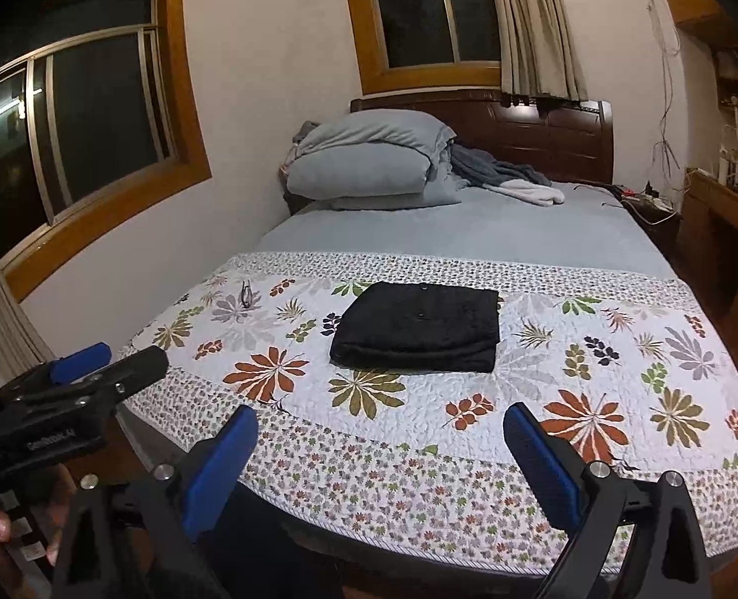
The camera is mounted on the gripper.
**Question:** Depth to the spot at pixel (619, 449), please. [m] Format: JSON
**Answer:** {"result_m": 0.29}

**Question:** Depth to the spot at pixel (155, 151), please. [m] Format: JSON
**Answer:** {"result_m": 1.24}

**Question:** Depth to the spot at pixel (460, 149), please. [m] Format: JSON
**Answer:** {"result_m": 1.47}

**Question:** Depth to the spot at pixel (344, 208), please. [m] Format: JSON
**Answer:** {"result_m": 1.43}

